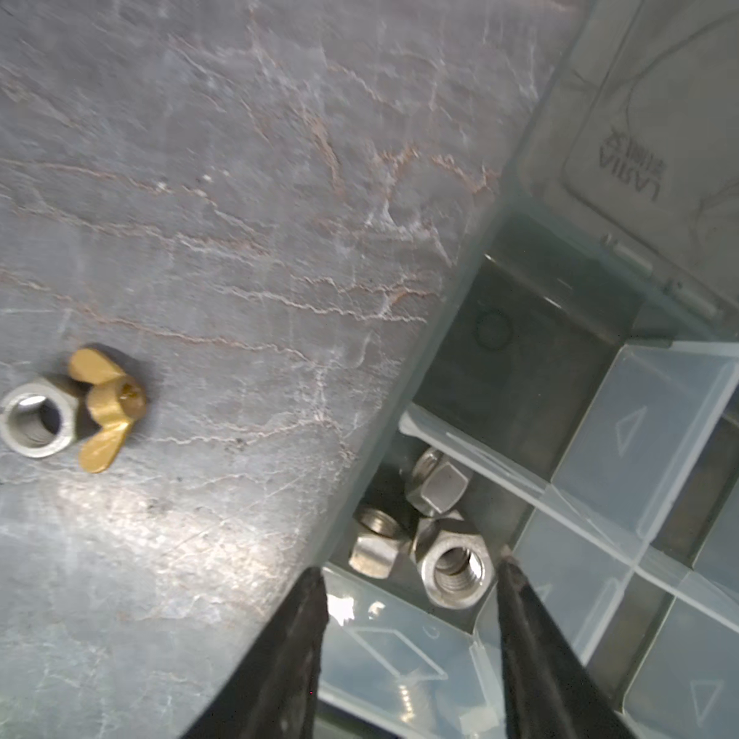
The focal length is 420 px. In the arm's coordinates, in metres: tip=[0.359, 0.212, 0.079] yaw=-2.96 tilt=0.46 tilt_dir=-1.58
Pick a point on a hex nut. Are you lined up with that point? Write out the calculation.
Hex nut: pixel (451, 555)
Going straight down, the gripper lands at: (397, 498)
Gap right in the image ≈ 0.018 m
Gap up in the image ≈ -0.016 m
Image right, in the arm's axes = (cos(yaw), sin(yaw)) = (cos(-2.96), sin(-2.96)) = (-0.984, -0.181)
Image up, in the arm's axes = (-sin(yaw), cos(yaw)) = (0.181, -0.984)
Move = gap right * image right + gap up * image up = 0.018 * (-0.984, -0.181) + (-0.016) * (0.181, -0.984) = (-0.021, 0.012) m
Goal = tip + move = (0.359, 0.212) + (-0.021, 0.012) = (0.338, 0.224) m
Length of the move = sqrt((-0.021)^2 + 0.012^2) = 0.024 m
Lined up (within 0.02 m)? 0.024 >= 0.02, so no
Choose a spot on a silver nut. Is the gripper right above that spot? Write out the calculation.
Silver nut: pixel (37, 417)
Going straight down, the gripper lands at: (397, 498)
Gap right in the image ≈ -0.128 m
Gap up in the image ≈ 0.031 m
Image right, in the arm's axes = (cos(yaw), sin(yaw)) = (cos(-2.96), sin(-2.96)) = (-0.984, -0.181)
Image up, in the arm's axes = (-sin(yaw), cos(yaw)) = (0.181, -0.984)
Move = gap right * image right + gap up * image up = -0.128 * (-0.984, -0.181) + 0.031 * (0.181, -0.984) = (0.132, -0.007) m
Goal = tip + move = (0.359, 0.212) + (0.132, -0.007) = (0.491, 0.205) m
Length of the move = sqrt(0.132^2 + (-0.007)^2) = 0.132 m
Lined up (within 0.02 m)? 0.132 >= 0.02, so no
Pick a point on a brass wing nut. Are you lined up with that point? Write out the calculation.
Brass wing nut: pixel (115, 401)
Going straight down, the gripper lands at: (397, 498)
Gap right in the image ≈ -0.095 m
Gap up in the image ≈ 0.037 m
Image right, in the arm's axes = (cos(yaw), sin(yaw)) = (cos(-2.96), sin(-2.96)) = (-0.984, -0.181)
Image up, in the arm's axes = (-sin(yaw), cos(yaw)) = (0.181, -0.984)
Move = gap right * image right + gap up * image up = -0.095 * (-0.984, -0.181) + 0.037 * (0.181, -0.984) = (0.100, -0.019) m
Goal = tip + move = (0.359, 0.212) + (0.100, -0.019) = (0.459, 0.193) m
Length of the move = sqrt(0.100^2 + (-0.019)^2) = 0.102 m
Lined up (within 0.02 m)? 0.102 >= 0.02, so no
